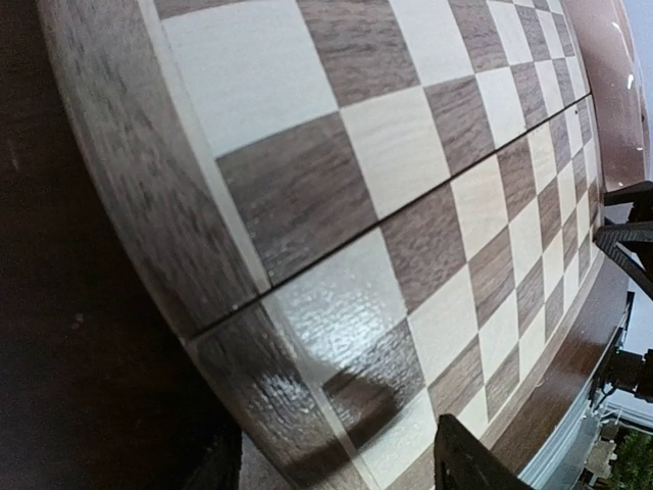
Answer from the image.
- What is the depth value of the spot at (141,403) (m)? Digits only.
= 0.079
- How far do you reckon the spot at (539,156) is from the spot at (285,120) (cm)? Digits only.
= 14.2
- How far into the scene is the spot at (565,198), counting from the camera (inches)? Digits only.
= 7.0
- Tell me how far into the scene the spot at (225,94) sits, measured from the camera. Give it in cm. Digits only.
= 6.4
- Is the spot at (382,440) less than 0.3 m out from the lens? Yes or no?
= Yes.
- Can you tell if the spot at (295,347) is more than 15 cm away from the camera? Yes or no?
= No.
